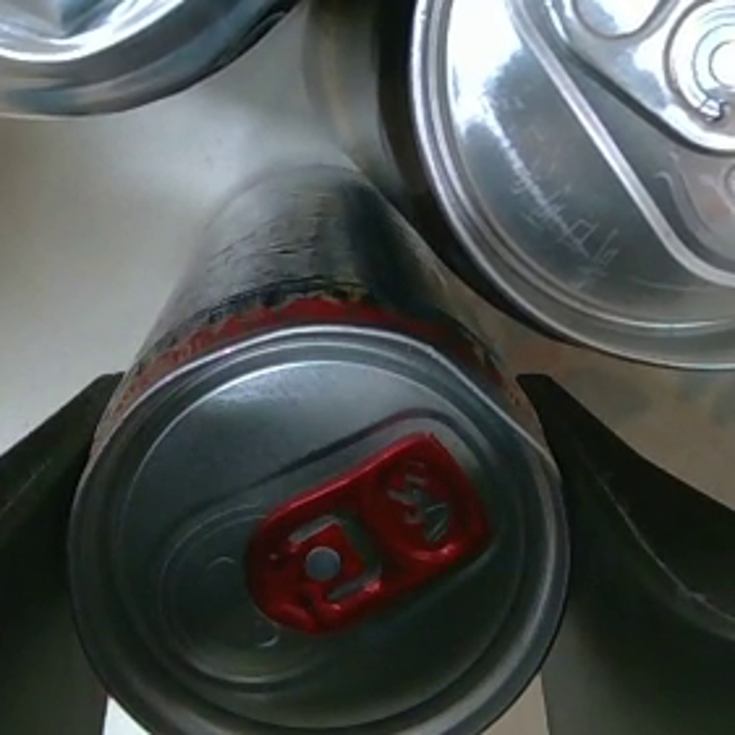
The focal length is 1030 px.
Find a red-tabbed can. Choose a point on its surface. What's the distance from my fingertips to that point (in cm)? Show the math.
Where the fingertips would meet: pixel (328, 400), depth ~ 14.9 cm
Red-tabbed can: pixel (320, 534), depth ~ 10.2 cm
Ahead = object depth - fingertip depth = 10.2 - 14.9 = -4.7 cm
Right of the fingertips ~ 0.1 cm
Down from the fingertips ~ 0.7 cm
Total distance = sqrt(ahead**2 + right**2 + down**2) = sqrt((-4.7)**2 + 0.1**2 + 0.7**2) = 4.8 cm
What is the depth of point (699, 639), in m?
0.07
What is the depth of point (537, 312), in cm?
9.2
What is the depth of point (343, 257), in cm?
12.6
